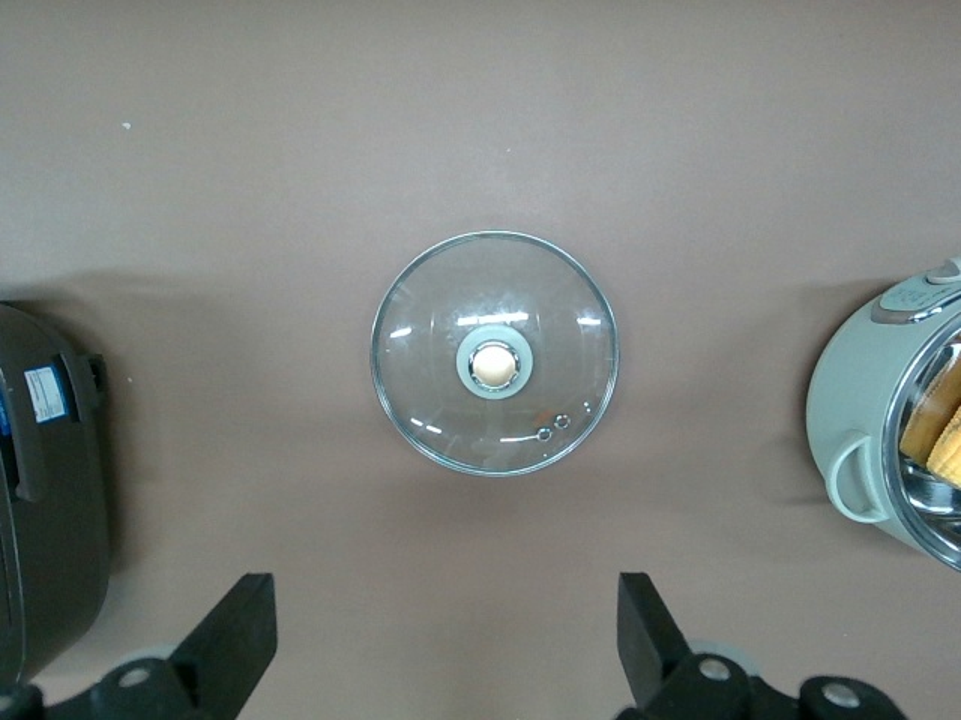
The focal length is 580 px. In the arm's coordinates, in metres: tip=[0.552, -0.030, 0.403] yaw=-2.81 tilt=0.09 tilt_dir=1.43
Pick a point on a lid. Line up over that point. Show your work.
Lid: pixel (496, 348)
Spot straight below the gripper: (490, 366)
Error right in the picture ≈ 0.005 m
Error up in the picture ≈ 0.015 m
Picture right, in the arm's axes = (cos(yaw), sin(yaw)) = (cos(-2.81), sin(-2.81)) = (-0.946, -0.326)
Picture up, in the arm's axes = (-sin(yaw), cos(yaw)) = (0.326, -0.946)
Move = error right × picture right + error up × picture up = 0.005 × (-0.946, -0.326) + 0.015 × (0.326, -0.946) = (0.000, -0.016) m
Goal = tip + move = (0.552, -0.030) + (0.000, -0.016) = (0.552, -0.046) m
Length of the move = √(0.000² + (-0.016)²) = 0.016 m
Lined up to begin with (within 0.02 m)? 0.016 < 0.02, so yes
